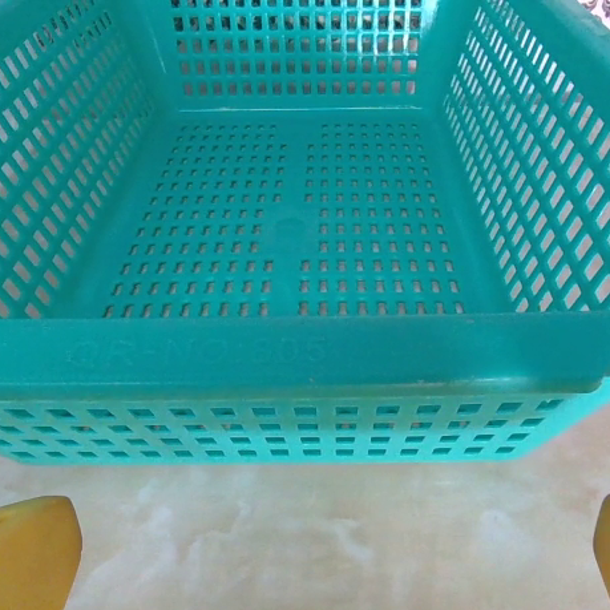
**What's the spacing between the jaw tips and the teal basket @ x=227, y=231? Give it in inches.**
8.4 in

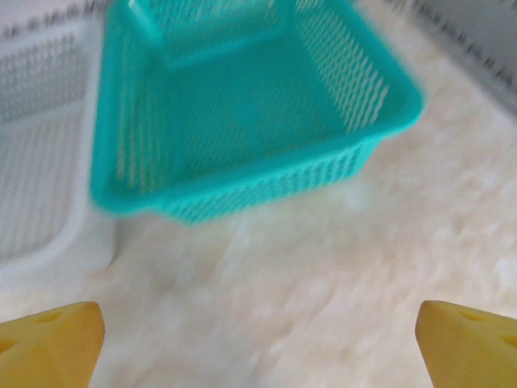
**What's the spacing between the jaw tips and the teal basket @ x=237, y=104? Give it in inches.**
13.7 in

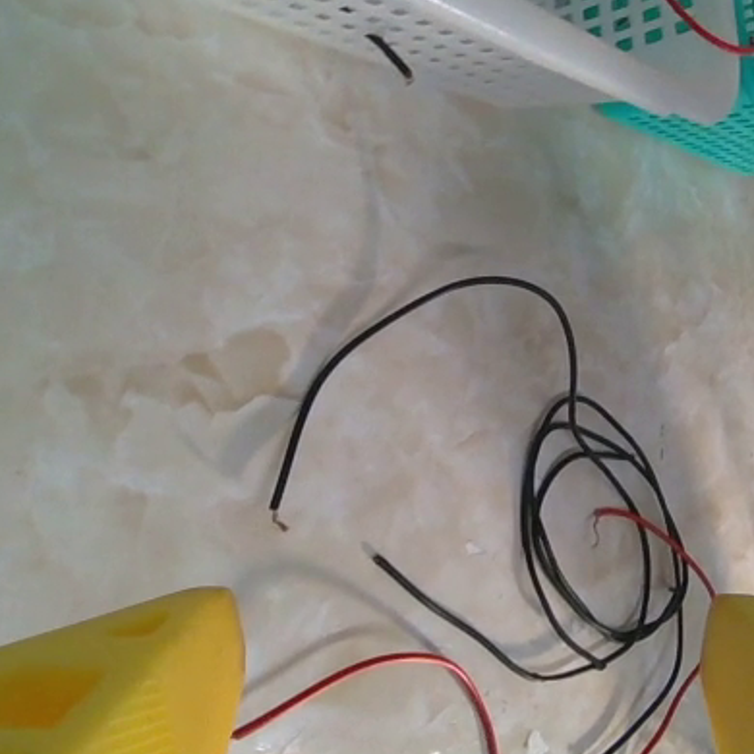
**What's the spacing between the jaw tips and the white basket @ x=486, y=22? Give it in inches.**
6.7 in

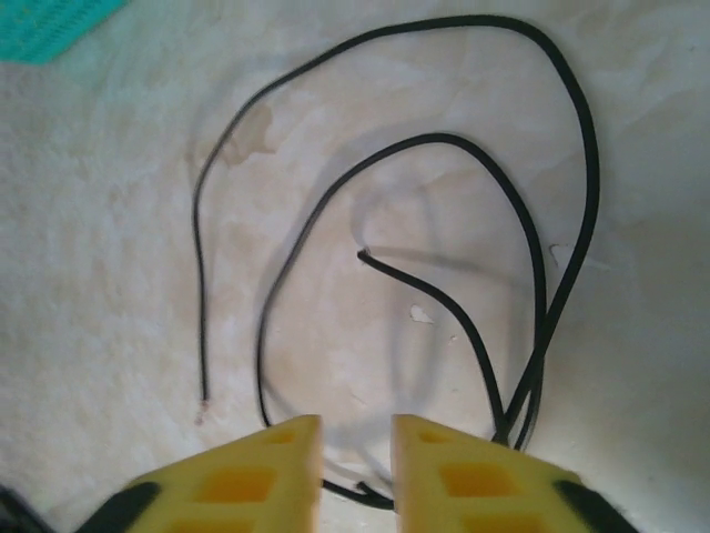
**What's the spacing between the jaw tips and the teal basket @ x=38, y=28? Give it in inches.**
15.4 in

